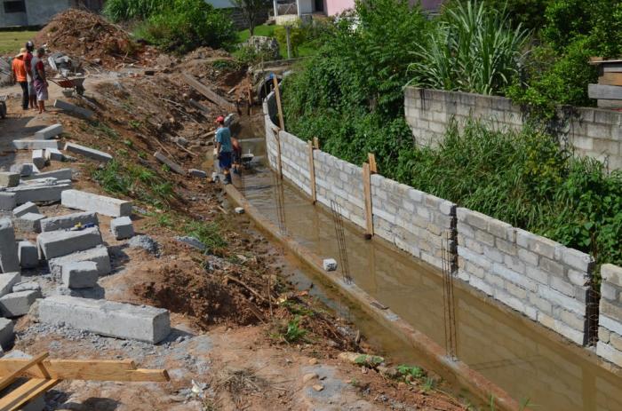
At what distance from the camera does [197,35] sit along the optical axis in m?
34.0

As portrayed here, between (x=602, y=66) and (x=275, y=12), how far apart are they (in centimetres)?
4043

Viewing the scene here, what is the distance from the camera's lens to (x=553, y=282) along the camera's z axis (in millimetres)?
8289

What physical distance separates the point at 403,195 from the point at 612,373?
469cm

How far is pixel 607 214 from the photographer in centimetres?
852

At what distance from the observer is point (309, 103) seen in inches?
730

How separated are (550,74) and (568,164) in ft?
5.82

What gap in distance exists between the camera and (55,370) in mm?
5742

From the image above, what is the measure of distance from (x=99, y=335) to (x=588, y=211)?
6038 mm

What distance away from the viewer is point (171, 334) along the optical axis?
23.0ft

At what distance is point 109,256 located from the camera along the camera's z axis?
29.0 ft

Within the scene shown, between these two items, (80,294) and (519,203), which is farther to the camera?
(519,203)

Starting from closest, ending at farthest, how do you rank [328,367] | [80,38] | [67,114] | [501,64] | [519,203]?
[328,367], [519,203], [501,64], [67,114], [80,38]

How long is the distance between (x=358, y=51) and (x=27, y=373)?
427 inches

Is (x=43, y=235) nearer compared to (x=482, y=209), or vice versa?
(x=43, y=235)

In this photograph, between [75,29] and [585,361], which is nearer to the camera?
[585,361]

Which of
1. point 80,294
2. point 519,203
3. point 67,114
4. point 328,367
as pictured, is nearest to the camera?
point 328,367

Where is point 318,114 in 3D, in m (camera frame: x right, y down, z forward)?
(0.20, -2.36, 17.81)

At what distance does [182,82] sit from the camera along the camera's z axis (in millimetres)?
28391

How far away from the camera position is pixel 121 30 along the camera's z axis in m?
32.3

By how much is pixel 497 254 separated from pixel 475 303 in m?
0.92

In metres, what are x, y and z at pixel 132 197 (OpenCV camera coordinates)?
(-3.39, -0.15, 12.98)

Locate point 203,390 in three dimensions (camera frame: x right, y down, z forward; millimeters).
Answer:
(-955, 1648, 6090)
